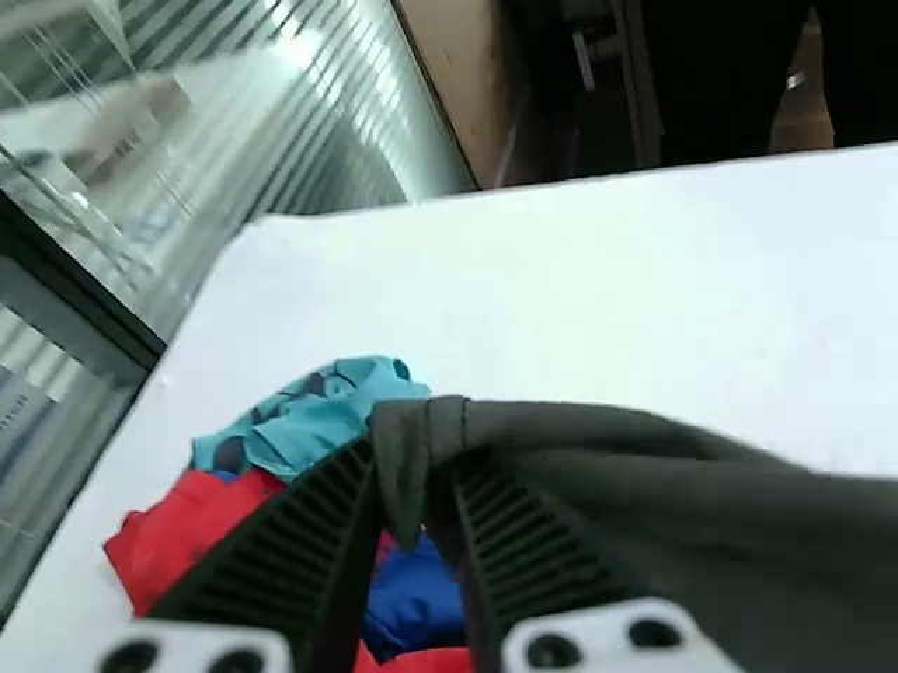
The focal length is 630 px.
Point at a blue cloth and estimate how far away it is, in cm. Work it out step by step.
Location: (323, 410)
Edge pixels: (225, 470), (405, 366)
Apparent size = √((405 - 225)² + (470 - 366)²) = 208 px
Actual size ≈ 13.8 cm
Depth = focal length · actual size / apparent size = 630 · 13.8 / 208 = 41.8 cm
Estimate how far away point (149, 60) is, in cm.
70.0
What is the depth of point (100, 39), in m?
0.65
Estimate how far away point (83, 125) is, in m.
0.63
